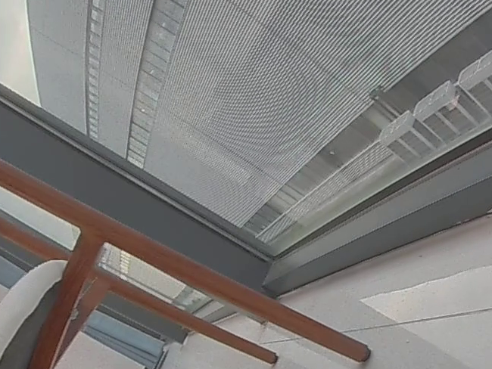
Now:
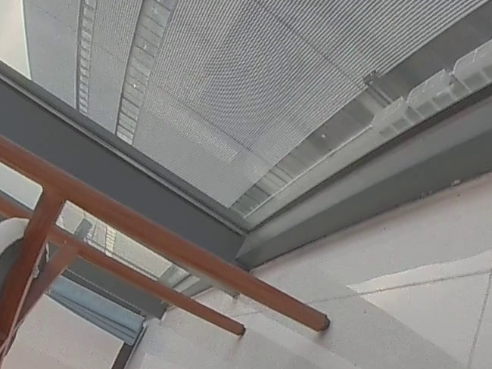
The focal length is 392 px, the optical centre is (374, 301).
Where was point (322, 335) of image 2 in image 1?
[364, 365]
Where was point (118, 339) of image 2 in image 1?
[138, 364]
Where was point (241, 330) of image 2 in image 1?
[273, 359]
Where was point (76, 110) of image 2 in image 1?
[88, 137]
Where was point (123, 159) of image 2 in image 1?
[144, 191]
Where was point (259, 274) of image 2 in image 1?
[288, 302]
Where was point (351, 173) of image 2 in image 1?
[380, 200]
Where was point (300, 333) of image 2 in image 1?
[339, 362]
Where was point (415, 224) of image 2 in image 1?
[451, 252]
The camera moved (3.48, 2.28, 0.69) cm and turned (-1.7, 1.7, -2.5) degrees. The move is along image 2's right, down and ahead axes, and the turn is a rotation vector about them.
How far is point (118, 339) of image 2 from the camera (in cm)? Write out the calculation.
Match in image 1: (138, 364)
Lens distortion: too large to triangulate
Depth ≈ 258.4 cm
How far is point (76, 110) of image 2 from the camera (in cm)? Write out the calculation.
Match in image 1: (88, 137)
Lens distortion: too large to triangulate
Depth ≈ 70.9 cm
